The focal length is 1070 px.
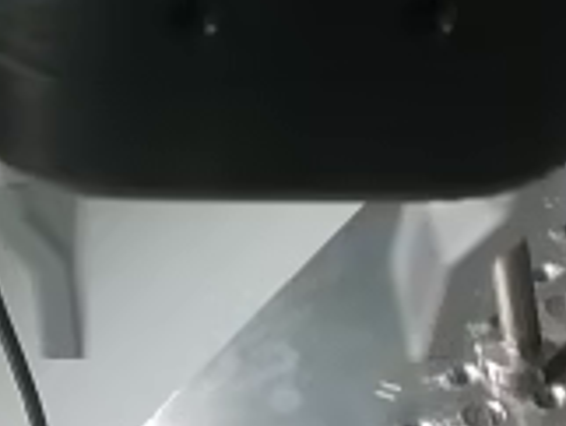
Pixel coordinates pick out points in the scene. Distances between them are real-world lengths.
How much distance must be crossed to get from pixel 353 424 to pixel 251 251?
1.423 metres

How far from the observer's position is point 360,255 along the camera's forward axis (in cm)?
29.2

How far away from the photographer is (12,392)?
1486 millimetres

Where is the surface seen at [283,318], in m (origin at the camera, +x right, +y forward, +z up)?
(0.000, 0.275, -0.027)

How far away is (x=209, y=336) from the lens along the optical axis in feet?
4.906

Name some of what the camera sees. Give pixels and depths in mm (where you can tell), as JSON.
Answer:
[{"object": "black wire", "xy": [5, 339]}, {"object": "post", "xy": [525, 311], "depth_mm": 232}]

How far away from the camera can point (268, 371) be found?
10.18 inches

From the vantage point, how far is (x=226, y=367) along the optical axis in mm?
263

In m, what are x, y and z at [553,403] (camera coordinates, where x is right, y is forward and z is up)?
(0.057, 0.233, -0.041)

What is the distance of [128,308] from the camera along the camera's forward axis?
62.95 inches

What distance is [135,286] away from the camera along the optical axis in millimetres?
1647

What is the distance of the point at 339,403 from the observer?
0.797ft
